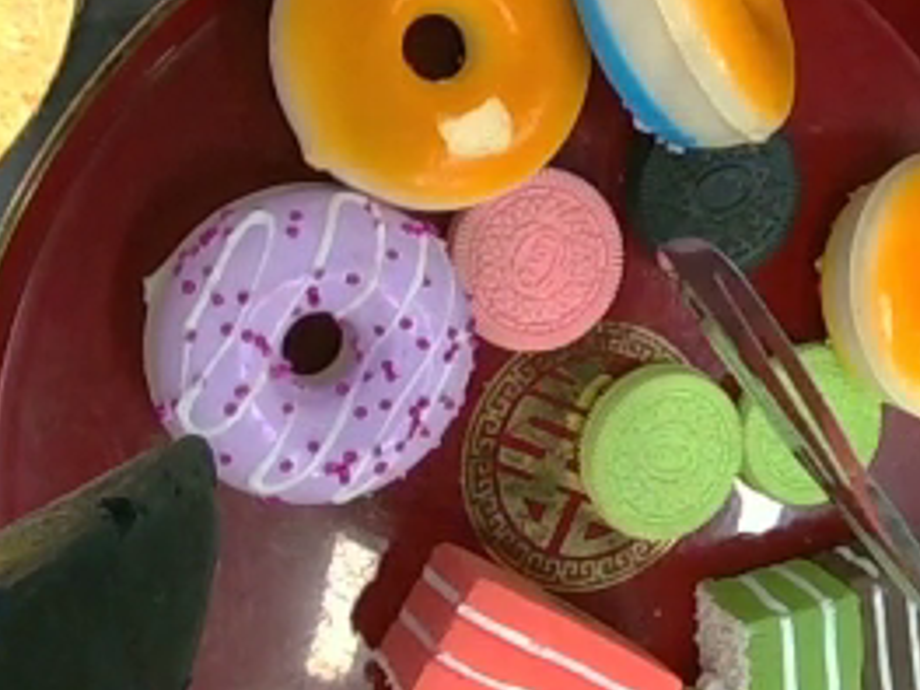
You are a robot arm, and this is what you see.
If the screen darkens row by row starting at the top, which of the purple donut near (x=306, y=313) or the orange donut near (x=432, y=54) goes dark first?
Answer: The orange donut.
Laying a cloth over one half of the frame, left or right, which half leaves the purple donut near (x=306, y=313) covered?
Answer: Left.
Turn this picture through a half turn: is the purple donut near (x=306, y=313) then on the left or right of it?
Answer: Right.
